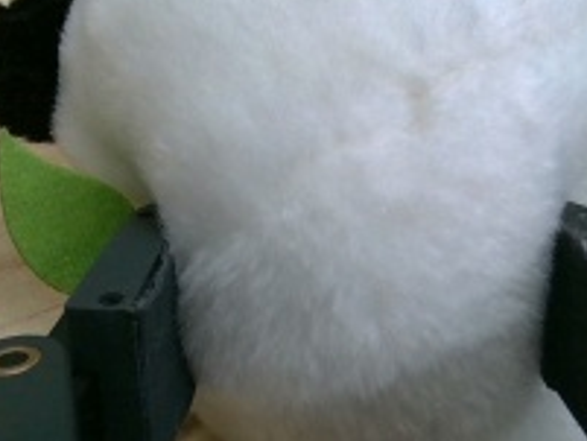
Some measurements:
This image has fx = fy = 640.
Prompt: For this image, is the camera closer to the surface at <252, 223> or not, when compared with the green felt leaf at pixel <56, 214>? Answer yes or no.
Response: Yes

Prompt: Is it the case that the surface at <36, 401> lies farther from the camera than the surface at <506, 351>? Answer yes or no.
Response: No

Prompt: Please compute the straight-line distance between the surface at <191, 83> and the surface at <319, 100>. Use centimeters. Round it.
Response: 2 centimetres

